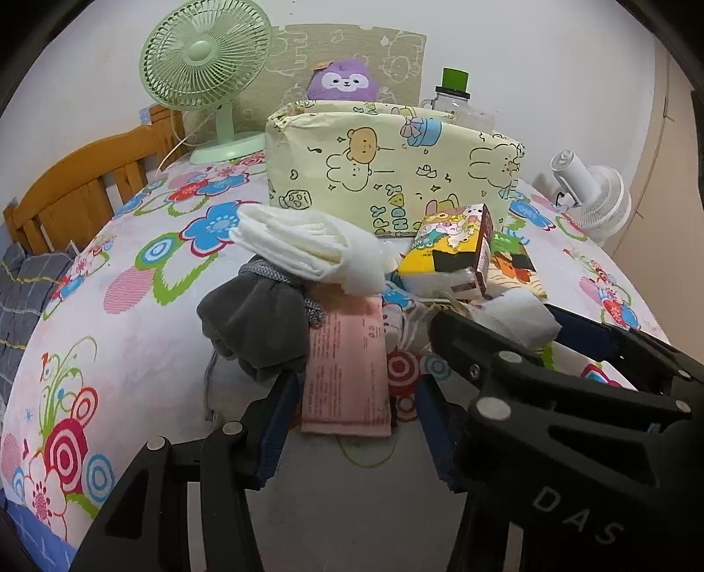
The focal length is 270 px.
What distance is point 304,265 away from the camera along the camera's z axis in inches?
4.27

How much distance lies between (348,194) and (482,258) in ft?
0.321

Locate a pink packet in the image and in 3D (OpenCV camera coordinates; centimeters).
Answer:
(348,374), at (-0.3, 3.0, 12.0)

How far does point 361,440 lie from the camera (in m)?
0.109

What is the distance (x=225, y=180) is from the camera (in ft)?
1.021

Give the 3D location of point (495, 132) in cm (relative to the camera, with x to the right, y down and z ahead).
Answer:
(12.9, -16.2, 18.6)

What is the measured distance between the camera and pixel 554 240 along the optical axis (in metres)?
0.249

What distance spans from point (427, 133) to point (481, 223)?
0.070 meters

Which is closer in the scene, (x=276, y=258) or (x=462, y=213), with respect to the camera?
(x=276, y=258)

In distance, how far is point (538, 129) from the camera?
0.534 meters

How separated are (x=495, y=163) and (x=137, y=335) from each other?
28.4cm

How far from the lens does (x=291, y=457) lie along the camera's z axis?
101 mm

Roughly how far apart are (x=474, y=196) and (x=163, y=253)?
0.271 metres

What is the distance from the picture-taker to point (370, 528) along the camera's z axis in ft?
0.268

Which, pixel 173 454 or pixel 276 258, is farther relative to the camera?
pixel 276 258

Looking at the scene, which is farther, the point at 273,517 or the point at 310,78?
the point at 310,78

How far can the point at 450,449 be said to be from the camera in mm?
62

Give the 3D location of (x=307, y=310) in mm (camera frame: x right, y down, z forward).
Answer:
(-23, 1, 130)
